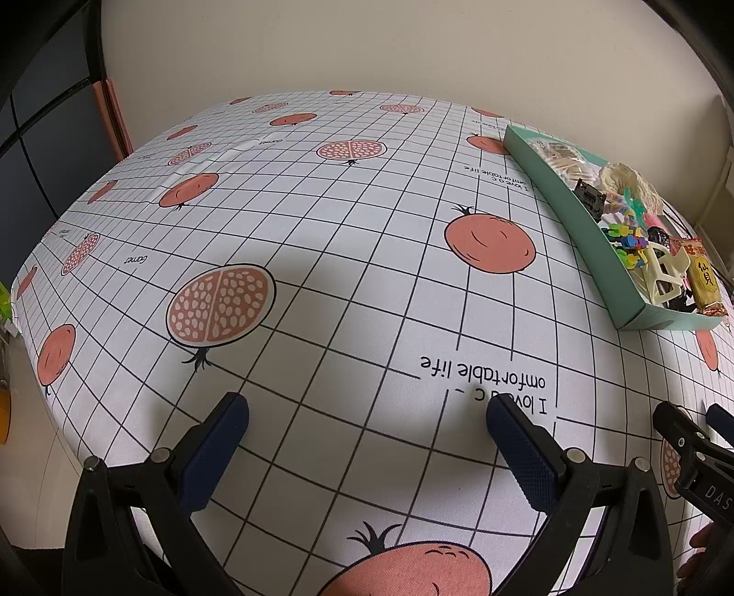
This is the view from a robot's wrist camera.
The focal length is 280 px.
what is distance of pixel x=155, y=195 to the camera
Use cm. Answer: Roughly 23.7 centimeters
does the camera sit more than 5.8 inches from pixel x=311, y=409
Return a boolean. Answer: False
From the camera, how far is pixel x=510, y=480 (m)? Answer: Roughly 0.094 meters
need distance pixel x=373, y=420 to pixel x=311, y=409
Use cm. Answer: Roughly 2.7 centimeters
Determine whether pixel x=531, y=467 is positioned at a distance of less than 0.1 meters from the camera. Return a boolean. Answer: True
